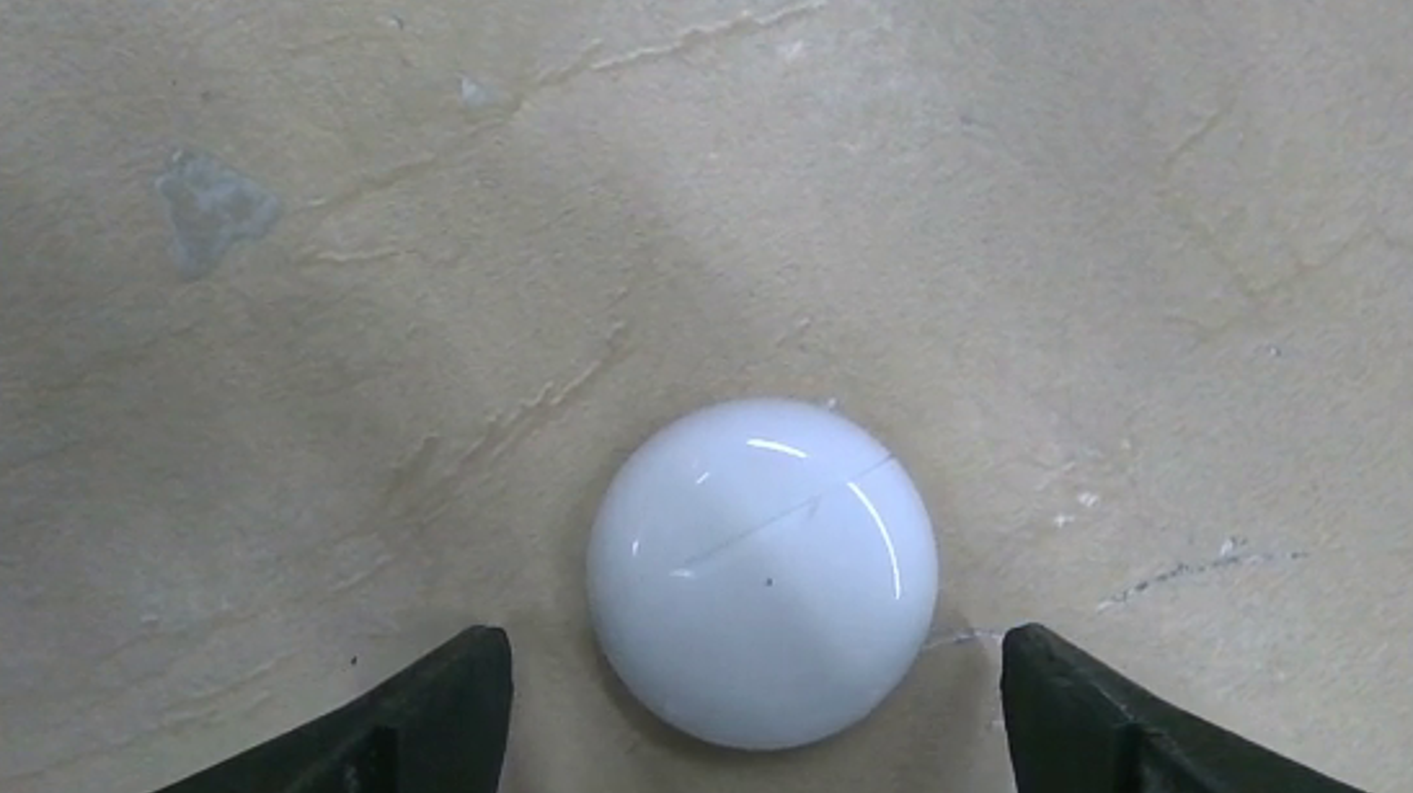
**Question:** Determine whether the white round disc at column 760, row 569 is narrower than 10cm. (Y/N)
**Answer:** Y

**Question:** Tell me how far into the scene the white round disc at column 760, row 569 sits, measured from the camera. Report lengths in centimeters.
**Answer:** 14.2cm

